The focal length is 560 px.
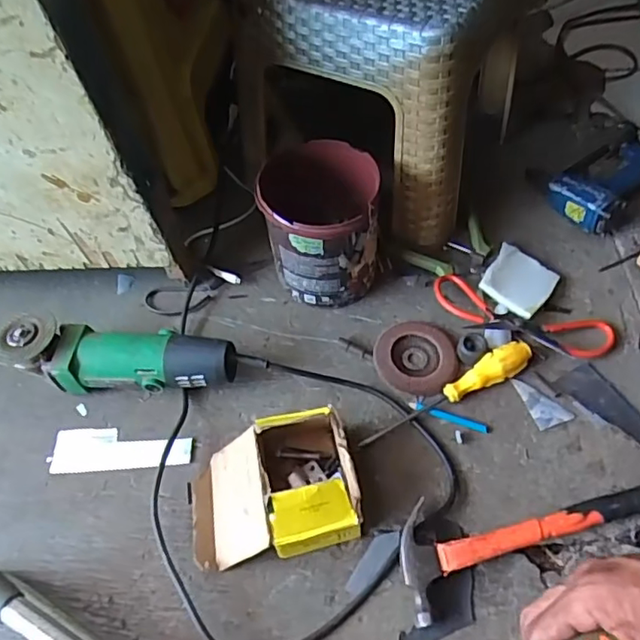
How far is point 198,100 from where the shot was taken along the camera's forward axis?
77.8 cm

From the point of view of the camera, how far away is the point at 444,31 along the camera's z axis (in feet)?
1.72

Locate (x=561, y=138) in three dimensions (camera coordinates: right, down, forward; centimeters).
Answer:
(38.1, -28.8, 86.5)

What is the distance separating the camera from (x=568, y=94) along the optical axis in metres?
0.88

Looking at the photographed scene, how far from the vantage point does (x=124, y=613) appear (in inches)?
21.04

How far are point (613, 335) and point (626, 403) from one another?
85 mm

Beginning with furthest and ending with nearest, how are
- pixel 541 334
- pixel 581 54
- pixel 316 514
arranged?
pixel 581 54 → pixel 541 334 → pixel 316 514

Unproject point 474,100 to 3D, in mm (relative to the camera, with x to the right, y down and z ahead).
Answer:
(247, -351, 868)

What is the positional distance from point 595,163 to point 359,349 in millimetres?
468

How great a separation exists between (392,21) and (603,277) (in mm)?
413

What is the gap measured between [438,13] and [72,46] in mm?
403

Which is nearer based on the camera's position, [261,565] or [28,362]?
[261,565]

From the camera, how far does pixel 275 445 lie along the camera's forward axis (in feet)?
1.96

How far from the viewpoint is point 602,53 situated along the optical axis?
96.2 centimetres

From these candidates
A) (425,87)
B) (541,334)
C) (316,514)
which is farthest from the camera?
(541,334)

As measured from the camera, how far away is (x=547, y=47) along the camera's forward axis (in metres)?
0.97

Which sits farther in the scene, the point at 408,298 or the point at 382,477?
the point at 408,298

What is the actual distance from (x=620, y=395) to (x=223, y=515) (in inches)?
17.15

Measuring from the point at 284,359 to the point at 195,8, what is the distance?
49.4 cm

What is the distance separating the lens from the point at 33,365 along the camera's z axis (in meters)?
0.62

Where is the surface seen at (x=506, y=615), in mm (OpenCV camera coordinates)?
(163, 255, 510)

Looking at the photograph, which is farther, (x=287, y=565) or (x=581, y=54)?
(x=581, y=54)

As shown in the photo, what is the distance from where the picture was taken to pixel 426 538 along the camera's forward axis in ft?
1.81
